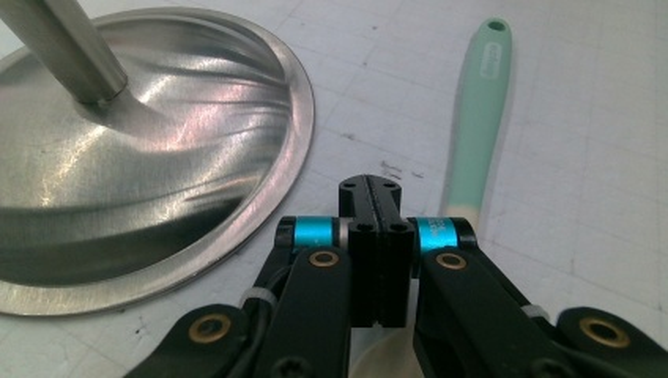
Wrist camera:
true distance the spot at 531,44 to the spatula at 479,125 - 6 cm
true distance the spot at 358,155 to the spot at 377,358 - 7 cm
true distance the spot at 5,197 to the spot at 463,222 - 14 cm
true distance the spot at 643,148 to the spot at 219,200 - 16 cm
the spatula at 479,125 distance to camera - 13 cm
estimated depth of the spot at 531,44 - 16 cm
